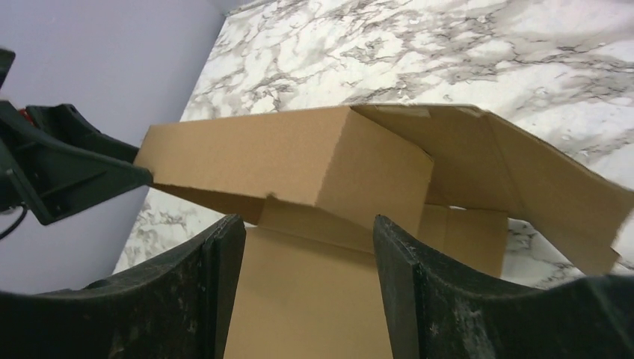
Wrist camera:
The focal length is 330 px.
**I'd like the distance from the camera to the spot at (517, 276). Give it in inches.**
10.2 in

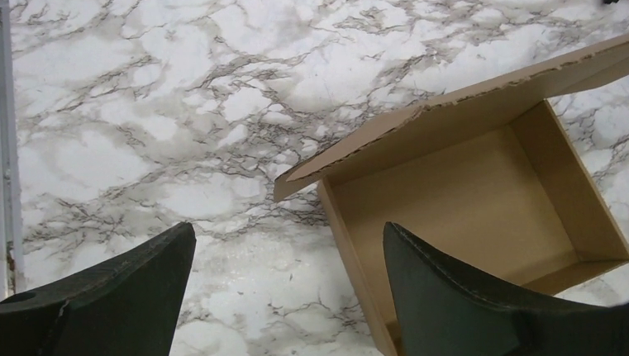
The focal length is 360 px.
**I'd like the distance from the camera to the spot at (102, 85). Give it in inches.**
16.7 in

